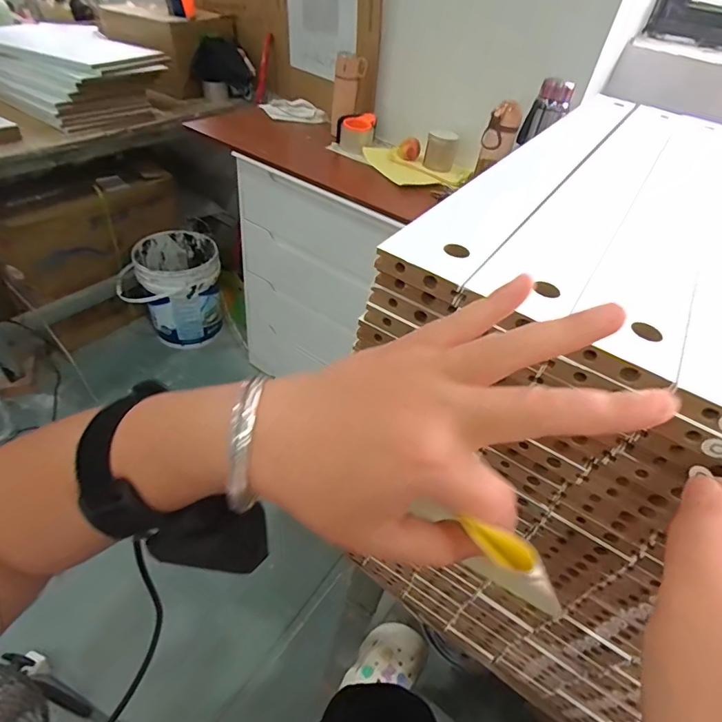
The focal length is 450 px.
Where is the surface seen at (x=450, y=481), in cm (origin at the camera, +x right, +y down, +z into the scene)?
(3.1, 4.3, 16.0)

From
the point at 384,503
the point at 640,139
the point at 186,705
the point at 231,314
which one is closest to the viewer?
the point at 384,503

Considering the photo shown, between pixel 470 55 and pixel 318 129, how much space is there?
0.472 m

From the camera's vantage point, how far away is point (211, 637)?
113.8cm

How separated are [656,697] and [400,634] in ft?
2.698

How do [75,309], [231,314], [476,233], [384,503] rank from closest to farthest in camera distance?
1. [384,503]
2. [476,233]
3. [75,309]
4. [231,314]

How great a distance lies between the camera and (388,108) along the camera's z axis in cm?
133.3

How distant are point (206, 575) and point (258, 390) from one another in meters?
1.196

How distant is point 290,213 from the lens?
1.317 metres

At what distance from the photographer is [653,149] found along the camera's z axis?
1.463 ft

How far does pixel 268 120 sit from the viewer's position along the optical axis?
1420 mm

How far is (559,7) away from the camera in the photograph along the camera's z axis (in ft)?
3.784

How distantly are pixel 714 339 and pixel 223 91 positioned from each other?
1825 mm

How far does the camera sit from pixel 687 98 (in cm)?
120.3

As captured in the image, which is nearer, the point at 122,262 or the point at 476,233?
the point at 476,233

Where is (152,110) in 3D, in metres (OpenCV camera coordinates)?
(-0.632, -0.759, 1.373)

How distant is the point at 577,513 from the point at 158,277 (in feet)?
5.241

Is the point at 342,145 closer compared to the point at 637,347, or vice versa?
the point at 637,347

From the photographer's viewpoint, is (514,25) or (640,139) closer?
(640,139)

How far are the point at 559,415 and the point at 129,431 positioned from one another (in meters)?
0.185

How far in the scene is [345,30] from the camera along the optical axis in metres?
1.383

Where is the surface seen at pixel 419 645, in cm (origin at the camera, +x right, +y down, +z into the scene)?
(11.1, 54.0, 86.1)

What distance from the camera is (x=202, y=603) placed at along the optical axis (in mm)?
1167
